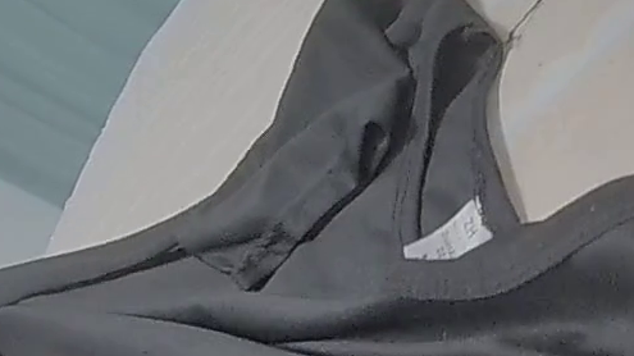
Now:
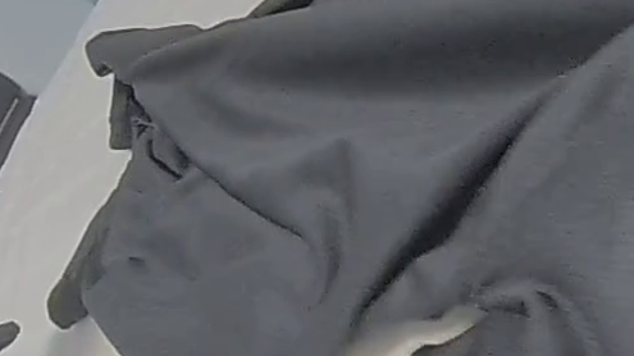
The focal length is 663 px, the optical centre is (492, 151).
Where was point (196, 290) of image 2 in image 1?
out of view
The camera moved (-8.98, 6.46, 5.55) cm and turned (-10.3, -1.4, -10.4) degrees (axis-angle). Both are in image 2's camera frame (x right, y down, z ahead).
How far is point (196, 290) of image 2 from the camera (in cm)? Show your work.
In image 1: out of view, so can't triangulate
Estimated depth ≈ 25.3 cm
